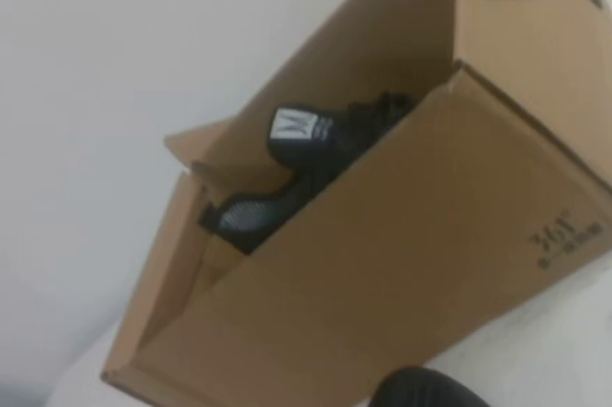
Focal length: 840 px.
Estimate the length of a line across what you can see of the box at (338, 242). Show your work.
Physical size ≈ 36.9 cm
Edge pixels: (153, 406), (606, 6)
Size in pixels = √((606 − 153)² + (406 − 6)²) = 604 px
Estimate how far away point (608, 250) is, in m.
0.406
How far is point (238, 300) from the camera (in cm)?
44.9
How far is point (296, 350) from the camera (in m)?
0.483
